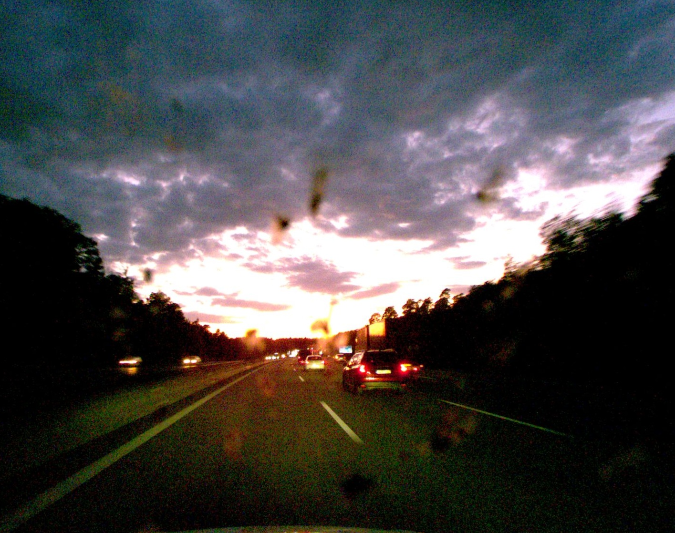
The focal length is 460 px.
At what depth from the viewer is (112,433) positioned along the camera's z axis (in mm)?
8279

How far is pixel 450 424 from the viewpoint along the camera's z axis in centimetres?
973

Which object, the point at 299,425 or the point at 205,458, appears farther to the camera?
the point at 299,425

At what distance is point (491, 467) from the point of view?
6.03 m

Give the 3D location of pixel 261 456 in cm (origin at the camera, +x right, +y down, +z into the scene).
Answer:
(-110, 276, 650)

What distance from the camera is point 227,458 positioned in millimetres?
6310

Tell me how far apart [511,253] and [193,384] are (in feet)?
220

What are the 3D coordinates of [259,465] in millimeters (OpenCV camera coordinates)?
(-1038, 2660, 5931)

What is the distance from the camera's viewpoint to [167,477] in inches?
205

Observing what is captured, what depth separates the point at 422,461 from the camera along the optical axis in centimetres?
634

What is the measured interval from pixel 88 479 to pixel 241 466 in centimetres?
195

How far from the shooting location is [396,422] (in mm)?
10080

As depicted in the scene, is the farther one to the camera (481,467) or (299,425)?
(299,425)

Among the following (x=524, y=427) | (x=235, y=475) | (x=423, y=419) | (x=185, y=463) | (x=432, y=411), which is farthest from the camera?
(x=432, y=411)

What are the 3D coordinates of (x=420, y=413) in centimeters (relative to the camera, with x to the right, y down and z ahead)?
(213, 361, 1160)

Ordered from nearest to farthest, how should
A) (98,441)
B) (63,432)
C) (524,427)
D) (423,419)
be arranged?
(63,432) → (98,441) → (524,427) → (423,419)

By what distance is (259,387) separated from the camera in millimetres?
20887

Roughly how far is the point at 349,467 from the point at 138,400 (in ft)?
23.8

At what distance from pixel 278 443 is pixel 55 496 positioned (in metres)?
3.75

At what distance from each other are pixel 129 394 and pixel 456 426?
7.47m

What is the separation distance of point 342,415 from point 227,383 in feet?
47.6

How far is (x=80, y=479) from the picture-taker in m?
5.02

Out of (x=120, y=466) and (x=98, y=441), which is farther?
(x=98, y=441)
